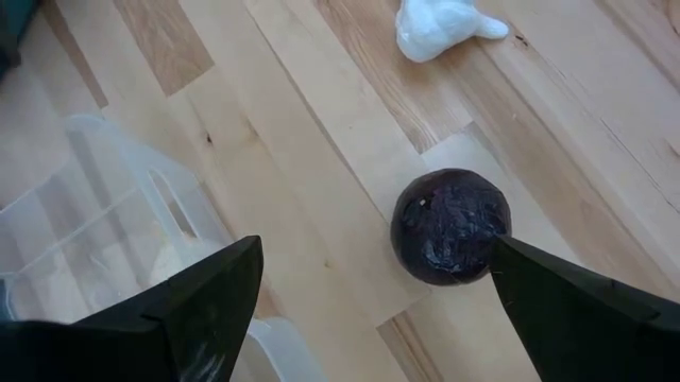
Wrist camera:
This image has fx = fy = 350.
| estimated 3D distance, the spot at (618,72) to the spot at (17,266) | 45.9 centimeters |
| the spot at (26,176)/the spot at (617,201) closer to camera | the spot at (617,201) |
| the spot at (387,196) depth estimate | 23.6 centimeters |
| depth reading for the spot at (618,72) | 22.4 centimeters |
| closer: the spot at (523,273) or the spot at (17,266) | the spot at (523,273) |
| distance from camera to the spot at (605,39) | 22.8 centimeters |
